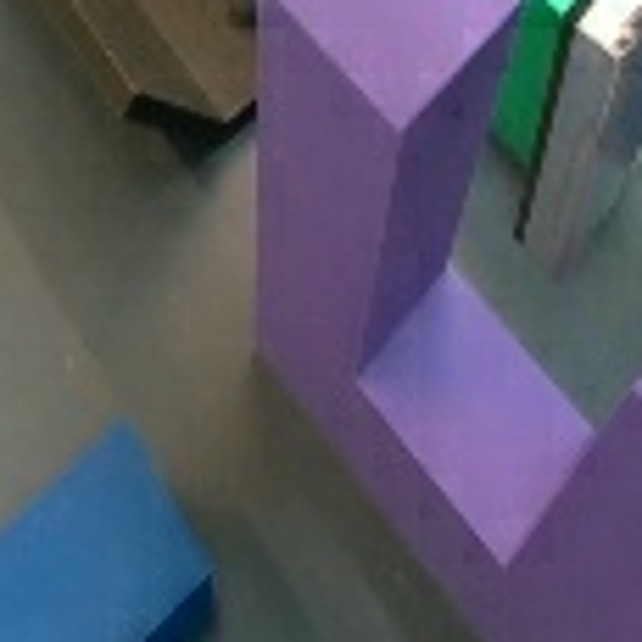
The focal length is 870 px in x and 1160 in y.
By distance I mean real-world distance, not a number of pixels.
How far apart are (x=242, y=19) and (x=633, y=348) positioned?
12.7 centimetres

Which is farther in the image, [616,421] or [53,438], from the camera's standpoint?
[53,438]

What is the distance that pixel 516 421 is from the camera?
181 millimetres

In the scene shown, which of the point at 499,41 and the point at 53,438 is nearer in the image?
the point at 499,41

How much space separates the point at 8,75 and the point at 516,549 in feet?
0.552

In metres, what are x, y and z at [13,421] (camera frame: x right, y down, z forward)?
(-0.073, 0.018, 0.209)

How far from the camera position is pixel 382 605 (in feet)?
0.659

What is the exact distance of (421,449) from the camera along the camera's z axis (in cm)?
17.8

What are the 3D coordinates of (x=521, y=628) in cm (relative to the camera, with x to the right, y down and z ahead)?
(4.0, 4.6, 17.9)

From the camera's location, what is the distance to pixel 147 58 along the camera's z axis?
0.726 feet

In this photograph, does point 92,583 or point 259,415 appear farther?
point 259,415

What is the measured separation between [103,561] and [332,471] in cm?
6.1

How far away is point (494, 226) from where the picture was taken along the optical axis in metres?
0.237

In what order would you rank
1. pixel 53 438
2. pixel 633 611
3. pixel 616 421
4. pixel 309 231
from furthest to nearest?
pixel 53 438, pixel 309 231, pixel 633 611, pixel 616 421

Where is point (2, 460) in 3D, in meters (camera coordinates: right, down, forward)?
(-0.074, 0.024, 0.206)

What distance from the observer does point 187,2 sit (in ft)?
0.815

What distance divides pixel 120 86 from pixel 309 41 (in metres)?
0.084

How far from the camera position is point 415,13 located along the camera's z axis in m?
0.130

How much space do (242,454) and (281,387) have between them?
16mm

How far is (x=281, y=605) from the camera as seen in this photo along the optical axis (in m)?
0.199

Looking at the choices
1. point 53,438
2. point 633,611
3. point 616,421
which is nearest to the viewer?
point 616,421

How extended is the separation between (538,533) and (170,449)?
93 millimetres

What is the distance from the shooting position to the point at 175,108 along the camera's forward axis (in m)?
0.213
